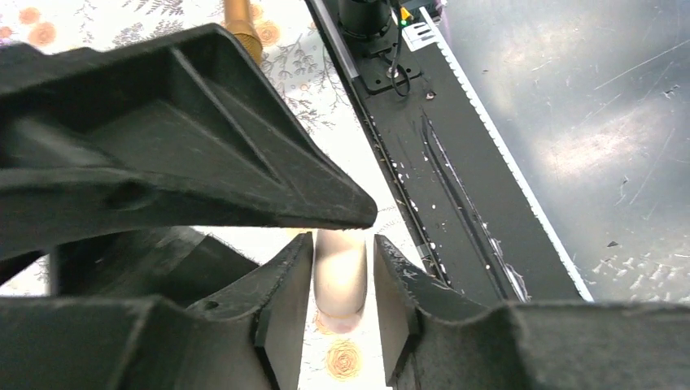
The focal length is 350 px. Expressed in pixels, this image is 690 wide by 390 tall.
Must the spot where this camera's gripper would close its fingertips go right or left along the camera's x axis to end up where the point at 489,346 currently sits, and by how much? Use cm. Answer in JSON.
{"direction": "right", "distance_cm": 1.7}

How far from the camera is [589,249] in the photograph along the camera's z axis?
36.9 centimetres

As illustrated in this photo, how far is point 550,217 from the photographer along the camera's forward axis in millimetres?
379

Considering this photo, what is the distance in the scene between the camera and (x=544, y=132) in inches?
15.93

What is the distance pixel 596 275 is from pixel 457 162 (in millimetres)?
185

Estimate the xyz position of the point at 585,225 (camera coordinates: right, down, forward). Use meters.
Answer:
(0.259, 0.029, 0.375)

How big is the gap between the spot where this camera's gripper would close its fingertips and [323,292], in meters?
0.036

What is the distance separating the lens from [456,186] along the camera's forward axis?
0.393m

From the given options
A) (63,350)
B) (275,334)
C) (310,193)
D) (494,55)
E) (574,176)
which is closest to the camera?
(63,350)

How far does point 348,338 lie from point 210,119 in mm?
311

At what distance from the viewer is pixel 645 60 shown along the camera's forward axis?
425mm

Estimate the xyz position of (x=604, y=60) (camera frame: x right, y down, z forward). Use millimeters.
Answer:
(318, -171, 427)

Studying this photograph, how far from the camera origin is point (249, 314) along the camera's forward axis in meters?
0.066

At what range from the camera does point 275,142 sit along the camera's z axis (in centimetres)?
11.1

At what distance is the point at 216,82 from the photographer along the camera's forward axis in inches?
4.31

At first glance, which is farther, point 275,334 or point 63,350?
point 275,334

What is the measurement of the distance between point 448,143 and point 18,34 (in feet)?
1.924

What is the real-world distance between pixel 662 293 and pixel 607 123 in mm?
194

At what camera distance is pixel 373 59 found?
43.2cm

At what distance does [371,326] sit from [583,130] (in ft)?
1.086

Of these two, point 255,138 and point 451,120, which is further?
point 451,120

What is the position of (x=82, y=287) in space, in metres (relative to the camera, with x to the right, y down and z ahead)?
(-0.092, 0.031, 0.121)

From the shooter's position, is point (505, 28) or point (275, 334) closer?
point (275, 334)

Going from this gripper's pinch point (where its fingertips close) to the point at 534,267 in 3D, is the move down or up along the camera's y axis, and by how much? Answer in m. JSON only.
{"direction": "down", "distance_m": 0.054}

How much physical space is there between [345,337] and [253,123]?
0.981ft

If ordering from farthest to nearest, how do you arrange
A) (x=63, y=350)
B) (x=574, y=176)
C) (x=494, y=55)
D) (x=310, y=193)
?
(x=494, y=55)
(x=574, y=176)
(x=310, y=193)
(x=63, y=350)

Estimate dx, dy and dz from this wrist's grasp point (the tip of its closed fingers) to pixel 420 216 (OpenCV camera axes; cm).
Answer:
(8.3, 0.1, 23.7)
